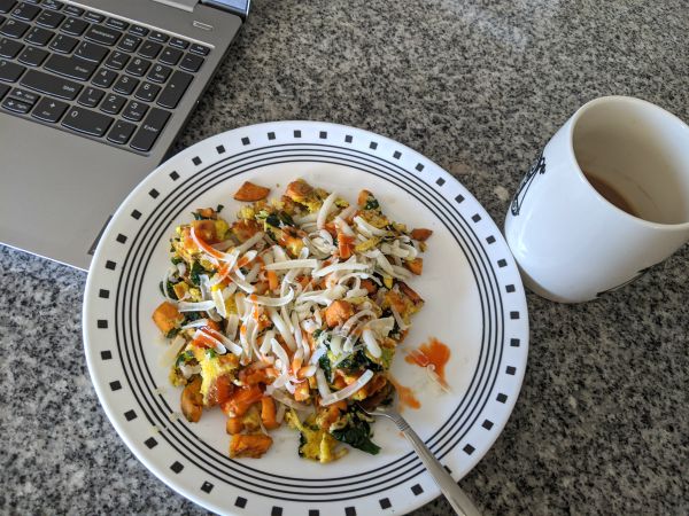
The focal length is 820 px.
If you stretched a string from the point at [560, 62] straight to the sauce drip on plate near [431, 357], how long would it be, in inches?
11.5 in

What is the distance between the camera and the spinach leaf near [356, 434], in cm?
46.0 cm

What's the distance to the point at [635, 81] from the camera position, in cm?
65.3 cm

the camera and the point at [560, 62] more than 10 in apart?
yep

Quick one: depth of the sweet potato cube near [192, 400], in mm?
461 mm

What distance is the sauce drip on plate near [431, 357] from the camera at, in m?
0.493 m

